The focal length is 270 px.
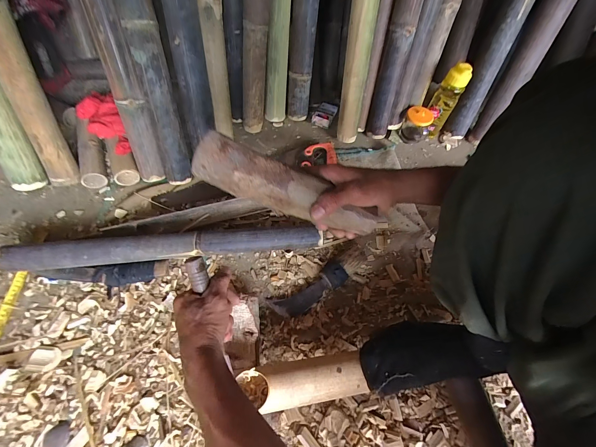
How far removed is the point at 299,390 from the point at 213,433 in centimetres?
20.5

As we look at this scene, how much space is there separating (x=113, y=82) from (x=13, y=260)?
0.403 m

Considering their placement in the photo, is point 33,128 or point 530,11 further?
point 530,11

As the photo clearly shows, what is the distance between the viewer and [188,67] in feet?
1.959

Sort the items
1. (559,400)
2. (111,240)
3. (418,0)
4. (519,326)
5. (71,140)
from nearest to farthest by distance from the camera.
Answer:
(519,326), (559,400), (111,240), (418,0), (71,140)

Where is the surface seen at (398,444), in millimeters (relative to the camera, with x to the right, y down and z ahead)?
(173, 379, 462)

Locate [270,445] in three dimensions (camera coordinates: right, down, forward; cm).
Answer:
(-2.4, 19.3, 23.5)

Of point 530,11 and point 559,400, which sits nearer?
point 559,400

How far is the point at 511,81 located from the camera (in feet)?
2.468

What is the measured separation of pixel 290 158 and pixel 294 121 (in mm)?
170

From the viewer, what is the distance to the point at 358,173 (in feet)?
1.163

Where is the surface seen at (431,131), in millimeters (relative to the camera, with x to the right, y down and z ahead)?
(418, -288, 843)

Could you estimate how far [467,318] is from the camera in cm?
29.5

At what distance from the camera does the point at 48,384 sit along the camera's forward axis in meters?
0.476

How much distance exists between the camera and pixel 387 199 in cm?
36.1

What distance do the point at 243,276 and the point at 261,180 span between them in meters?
0.329

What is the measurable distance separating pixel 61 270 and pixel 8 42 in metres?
0.442

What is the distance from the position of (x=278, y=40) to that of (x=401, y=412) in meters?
0.942

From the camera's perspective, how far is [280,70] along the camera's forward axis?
2.612ft

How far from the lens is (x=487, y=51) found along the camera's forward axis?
2.367 ft

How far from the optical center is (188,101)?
24.63 inches

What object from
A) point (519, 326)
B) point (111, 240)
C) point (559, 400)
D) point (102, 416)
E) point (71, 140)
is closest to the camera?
point (519, 326)

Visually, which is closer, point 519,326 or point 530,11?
point 519,326
